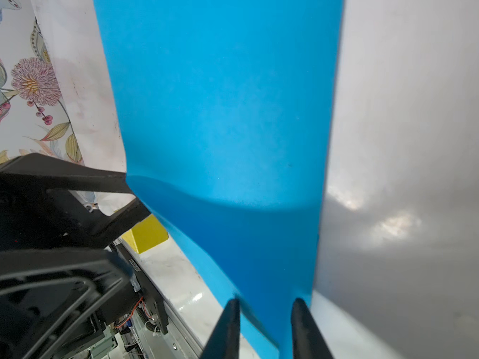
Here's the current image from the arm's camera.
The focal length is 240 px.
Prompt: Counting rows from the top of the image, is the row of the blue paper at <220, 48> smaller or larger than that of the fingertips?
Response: smaller

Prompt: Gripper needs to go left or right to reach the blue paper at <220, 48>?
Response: left

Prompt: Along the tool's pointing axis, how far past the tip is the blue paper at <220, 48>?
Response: roughly 16 millimetres

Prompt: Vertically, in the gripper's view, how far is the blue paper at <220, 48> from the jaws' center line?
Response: 87 millimetres up

